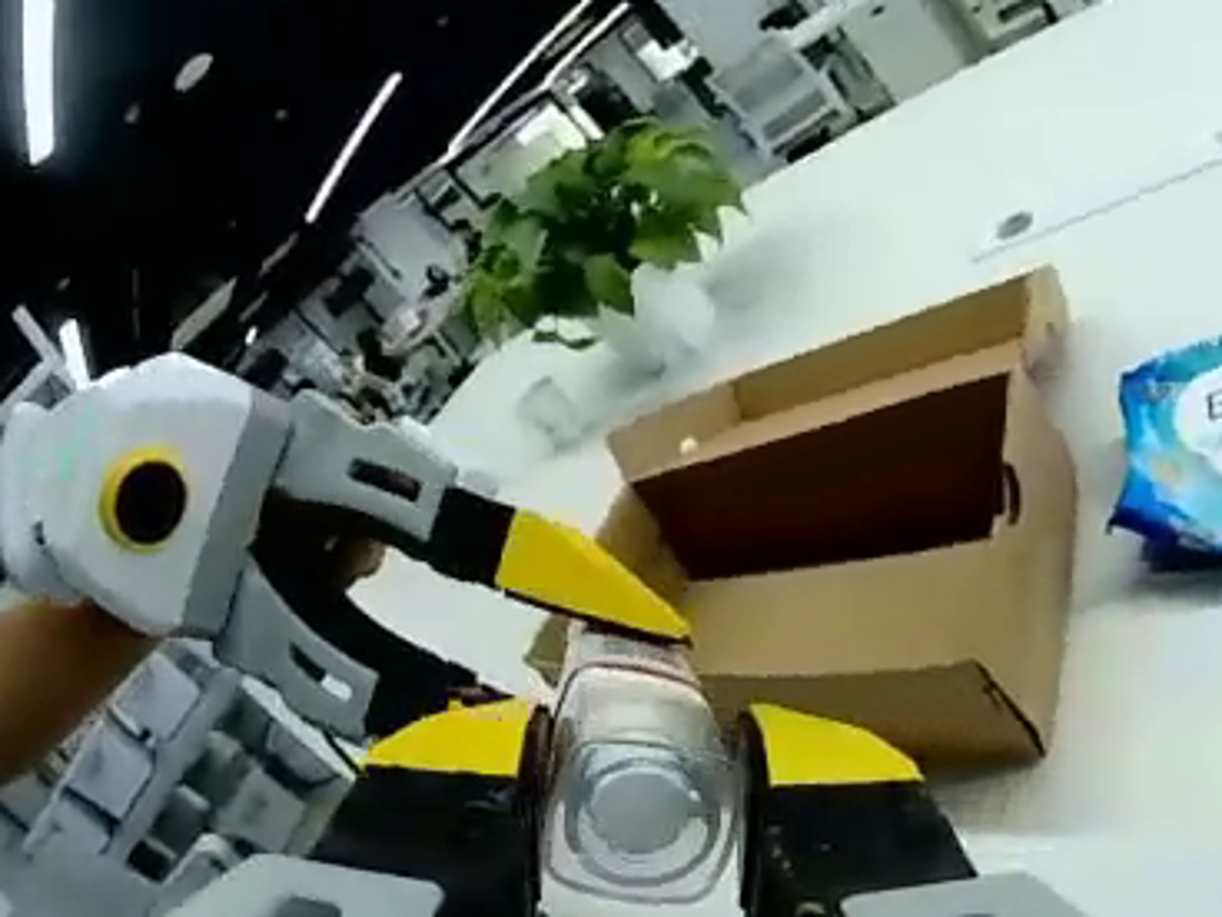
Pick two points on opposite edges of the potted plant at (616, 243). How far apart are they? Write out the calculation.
Real size ≈ 24.3 cm
Edges: (492, 206), (689, 265)
Apparent size = √((689 − 492)² + (265 − 206)²) = 206 px
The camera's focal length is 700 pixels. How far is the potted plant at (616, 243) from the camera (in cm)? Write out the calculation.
Depth = focal length × real size / apparent size = 700 × 24.3 / 206 = 82.6 cm
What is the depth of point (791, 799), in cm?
7.7
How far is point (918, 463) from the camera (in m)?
0.352
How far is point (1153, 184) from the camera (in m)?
0.435
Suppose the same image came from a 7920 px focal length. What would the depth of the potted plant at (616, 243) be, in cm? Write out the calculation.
Depth = focal length × real size / apparent size = 7920 × 24.3 / 206 = 934.3 cm
